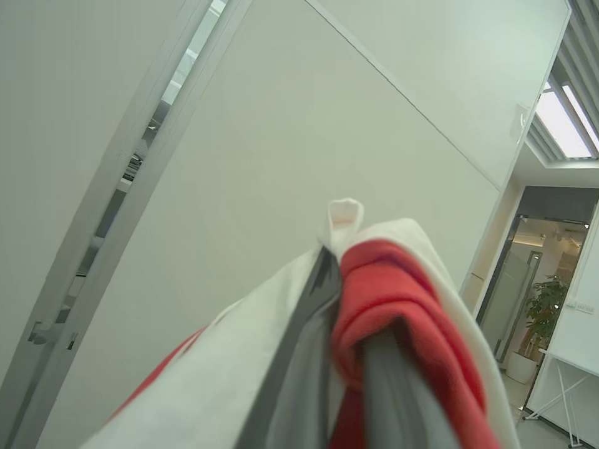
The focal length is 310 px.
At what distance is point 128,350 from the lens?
22.73 inches

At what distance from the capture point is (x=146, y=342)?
588mm

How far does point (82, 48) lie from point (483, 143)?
3.098 feet

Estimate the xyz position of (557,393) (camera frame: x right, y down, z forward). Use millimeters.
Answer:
(2328, 1539, 2473)

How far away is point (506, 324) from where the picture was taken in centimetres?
339.1

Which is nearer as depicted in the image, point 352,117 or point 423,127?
point 352,117

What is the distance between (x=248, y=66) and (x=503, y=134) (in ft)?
2.587

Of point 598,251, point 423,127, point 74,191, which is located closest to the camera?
point 74,191

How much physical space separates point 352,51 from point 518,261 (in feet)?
12.283

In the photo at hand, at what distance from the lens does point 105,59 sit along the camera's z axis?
1.611 ft

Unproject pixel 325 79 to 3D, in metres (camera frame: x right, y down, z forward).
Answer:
(0.054, -0.299, 0.629)

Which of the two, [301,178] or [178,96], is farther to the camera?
[301,178]

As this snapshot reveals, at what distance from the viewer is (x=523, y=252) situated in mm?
3359

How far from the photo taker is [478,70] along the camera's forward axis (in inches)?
31.06

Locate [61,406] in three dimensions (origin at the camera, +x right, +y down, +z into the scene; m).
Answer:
(-0.403, 0.310, 0.548)

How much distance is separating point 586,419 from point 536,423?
16.04 inches

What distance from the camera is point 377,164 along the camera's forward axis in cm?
72.0

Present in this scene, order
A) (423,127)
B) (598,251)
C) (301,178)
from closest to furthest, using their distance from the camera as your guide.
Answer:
(301,178) → (423,127) → (598,251)

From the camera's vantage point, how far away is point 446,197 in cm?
83.7

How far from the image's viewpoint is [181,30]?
519 mm

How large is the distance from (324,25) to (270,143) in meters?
0.262

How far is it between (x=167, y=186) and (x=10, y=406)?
435 millimetres

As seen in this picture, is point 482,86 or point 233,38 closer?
point 233,38
